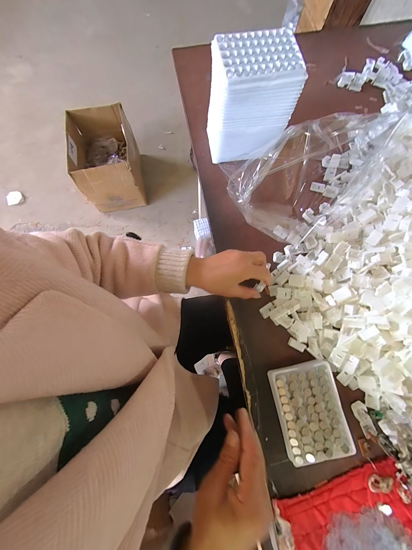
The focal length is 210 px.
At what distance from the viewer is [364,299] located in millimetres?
332

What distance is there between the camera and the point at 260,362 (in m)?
0.36

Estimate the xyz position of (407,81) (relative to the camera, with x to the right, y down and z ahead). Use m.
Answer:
(0.491, -0.470, 0.510)

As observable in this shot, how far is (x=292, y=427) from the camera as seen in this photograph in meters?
0.31

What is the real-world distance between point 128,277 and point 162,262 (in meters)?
0.06

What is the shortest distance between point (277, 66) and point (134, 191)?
0.90m

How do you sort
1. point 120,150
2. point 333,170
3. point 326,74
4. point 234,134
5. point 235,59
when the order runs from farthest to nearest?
point 120,150 → point 326,74 → point 333,170 → point 234,134 → point 235,59

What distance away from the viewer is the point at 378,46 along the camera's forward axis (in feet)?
1.77

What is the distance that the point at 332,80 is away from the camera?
1.701 feet

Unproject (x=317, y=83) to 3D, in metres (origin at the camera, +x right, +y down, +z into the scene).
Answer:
(0.275, -0.472, 0.517)

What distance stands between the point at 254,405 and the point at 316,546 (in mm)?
198

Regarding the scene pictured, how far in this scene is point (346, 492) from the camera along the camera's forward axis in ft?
1.04

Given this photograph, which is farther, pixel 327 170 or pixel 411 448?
pixel 327 170

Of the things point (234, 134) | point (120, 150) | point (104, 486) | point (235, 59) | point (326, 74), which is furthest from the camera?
point (120, 150)

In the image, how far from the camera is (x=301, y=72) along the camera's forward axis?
1.021ft

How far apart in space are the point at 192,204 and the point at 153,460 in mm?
1185

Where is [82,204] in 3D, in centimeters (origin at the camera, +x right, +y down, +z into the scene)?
(-73.5, -41.7, 124.7)

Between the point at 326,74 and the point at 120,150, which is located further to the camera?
the point at 120,150

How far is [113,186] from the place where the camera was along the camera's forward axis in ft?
3.34

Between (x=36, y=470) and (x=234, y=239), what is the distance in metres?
0.38

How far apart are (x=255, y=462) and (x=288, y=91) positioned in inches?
19.86

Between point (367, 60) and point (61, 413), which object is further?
point (367, 60)

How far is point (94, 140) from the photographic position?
1118 mm
